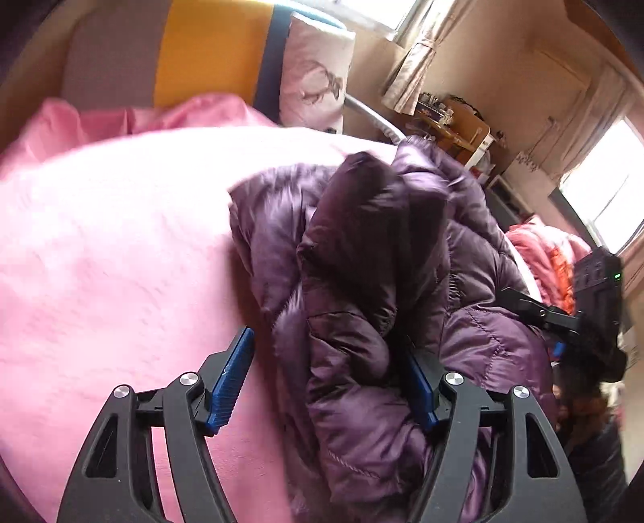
Can you tell me whether point <230, 337> or point <306, 120> is closer to the camera?
=> point <230, 337>
Out of point <140, 335> and point <464, 110>, which is closer in?
=> point <140, 335>
Which is closer: point <155, 314>, point <430, 122>?
=> point <155, 314>
What's the spatial distance between point <430, 122> and point <230, 337> in cm? Number only.
=> 181.2
Checking: how far is point <153, 264> from my camera right now in cm? Number only.
=> 16.5
